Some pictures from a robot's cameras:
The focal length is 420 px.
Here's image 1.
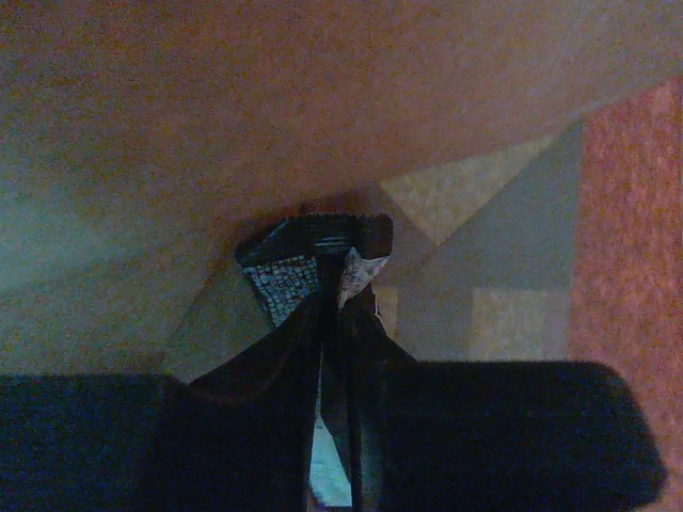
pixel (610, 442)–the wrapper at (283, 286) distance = 108 mm
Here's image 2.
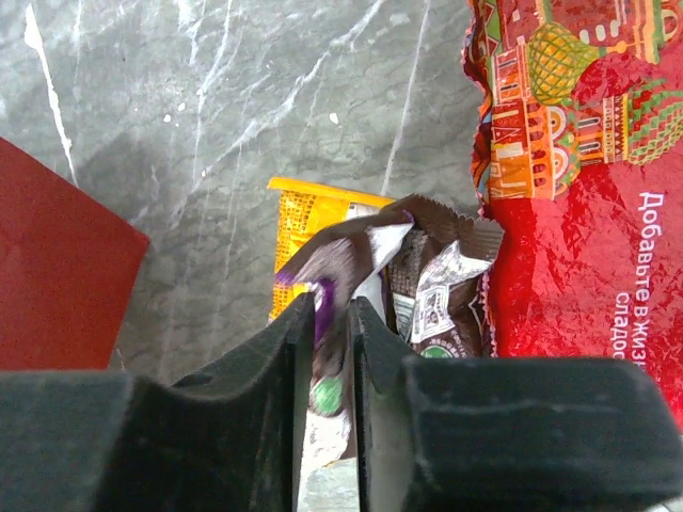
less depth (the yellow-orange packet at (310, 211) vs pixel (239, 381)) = pixel (239, 381)
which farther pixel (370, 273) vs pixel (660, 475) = pixel (370, 273)
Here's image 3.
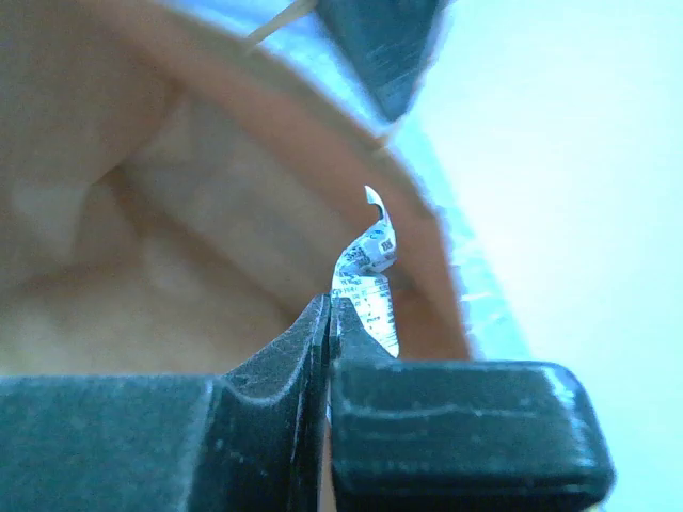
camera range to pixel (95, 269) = 366 mm
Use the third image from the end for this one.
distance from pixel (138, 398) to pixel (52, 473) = 7 mm
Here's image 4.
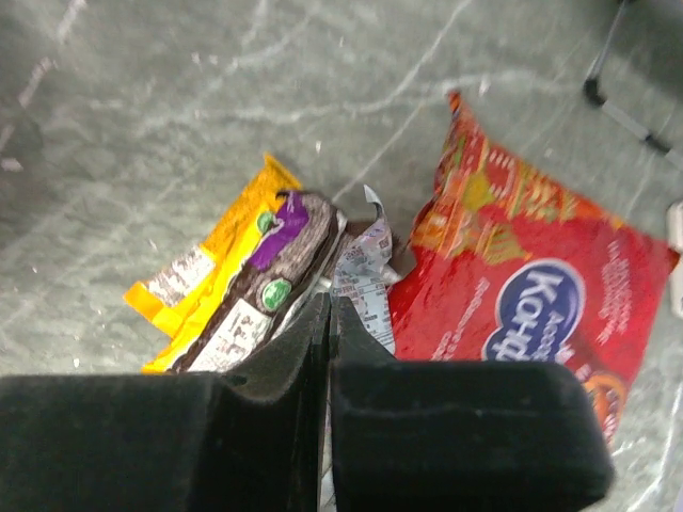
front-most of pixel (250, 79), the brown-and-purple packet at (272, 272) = the brown-and-purple packet at (272, 272)
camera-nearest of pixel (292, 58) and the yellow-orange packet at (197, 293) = the yellow-orange packet at (197, 293)
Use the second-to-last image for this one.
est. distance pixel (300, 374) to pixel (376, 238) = 83 mm
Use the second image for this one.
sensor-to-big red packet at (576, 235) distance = 142 mm
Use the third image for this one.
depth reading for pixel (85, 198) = 377 mm
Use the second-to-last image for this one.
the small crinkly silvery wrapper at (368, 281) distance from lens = 151 mm
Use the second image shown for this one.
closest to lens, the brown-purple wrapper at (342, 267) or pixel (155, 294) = the brown-purple wrapper at (342, 267)
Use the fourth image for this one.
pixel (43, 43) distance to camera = 237 mm
